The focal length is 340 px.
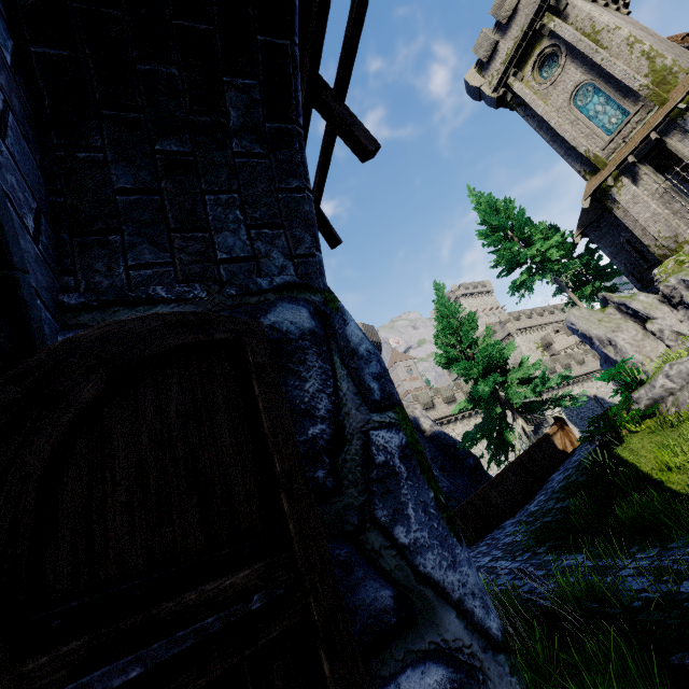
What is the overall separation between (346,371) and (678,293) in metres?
21.8

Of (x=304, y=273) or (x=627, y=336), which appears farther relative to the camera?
(x=627, y=336)

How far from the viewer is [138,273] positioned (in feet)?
4.53

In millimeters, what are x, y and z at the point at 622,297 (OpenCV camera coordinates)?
(15386, -2589, 19047)

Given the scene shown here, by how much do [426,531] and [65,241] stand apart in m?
1.71

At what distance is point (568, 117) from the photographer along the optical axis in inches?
839

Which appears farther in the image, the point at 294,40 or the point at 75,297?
the point at 294,40

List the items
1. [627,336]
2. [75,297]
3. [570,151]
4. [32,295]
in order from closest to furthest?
1. [32,295]
2. [75,297]
3. [627,336]
4. [570,151]

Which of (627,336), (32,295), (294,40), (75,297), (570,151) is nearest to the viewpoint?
(32,295)

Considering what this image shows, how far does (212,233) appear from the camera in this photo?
1546mm

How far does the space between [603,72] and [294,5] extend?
2687cm

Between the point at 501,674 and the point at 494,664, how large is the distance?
28mm

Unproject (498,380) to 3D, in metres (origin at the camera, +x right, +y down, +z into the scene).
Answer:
(6.74, 1.57, 15.04)

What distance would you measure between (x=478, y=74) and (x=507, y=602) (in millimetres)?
32985

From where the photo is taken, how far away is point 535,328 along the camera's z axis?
61281mm

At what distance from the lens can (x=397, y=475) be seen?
1239 mm

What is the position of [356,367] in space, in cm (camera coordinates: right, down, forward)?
(5, 10, 144)

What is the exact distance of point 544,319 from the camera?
206ft

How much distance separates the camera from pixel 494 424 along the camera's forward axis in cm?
1511

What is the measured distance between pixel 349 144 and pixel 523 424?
15.6 meters

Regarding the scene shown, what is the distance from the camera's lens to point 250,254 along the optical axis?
1573 millimetres

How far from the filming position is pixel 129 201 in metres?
1.44

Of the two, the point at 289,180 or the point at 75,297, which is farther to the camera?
the point at 289,180
